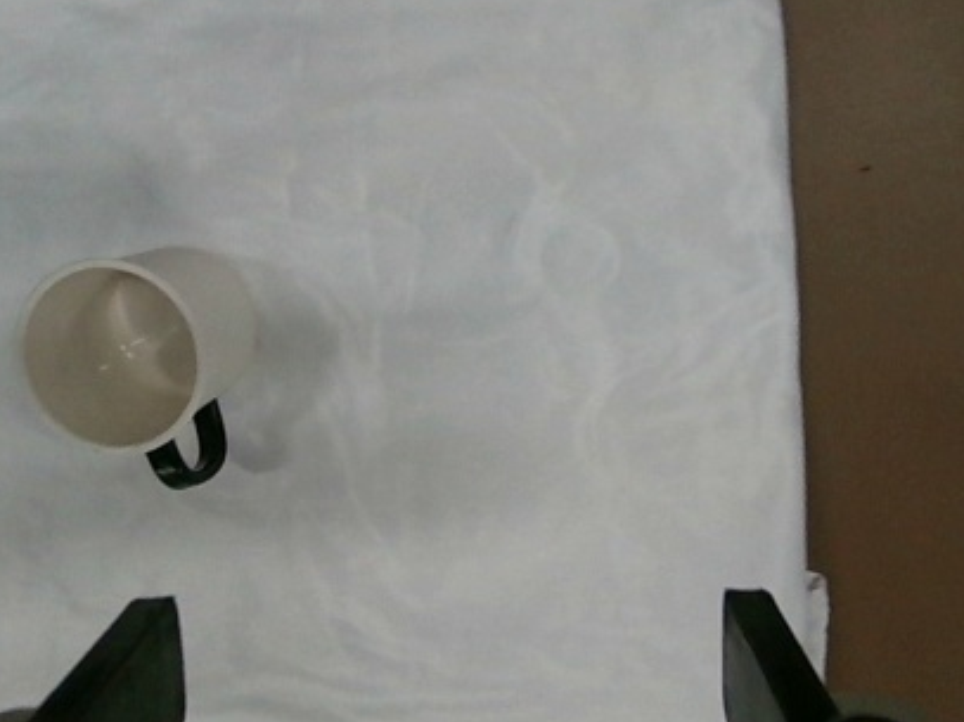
With respect to the fingers, the white mug is located on the left.
The arm's lateral step to align the jaws with the cloth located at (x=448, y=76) is 21 millimetres to the left.
Going by the hand-eye camera, the hand must shift toward the cloth up.
Counting only the direction the gripper points, the white mug is ahead of the jaw tips by 339 millimetres.
The z-distance from the camera to the cloth is 492 millimetres.
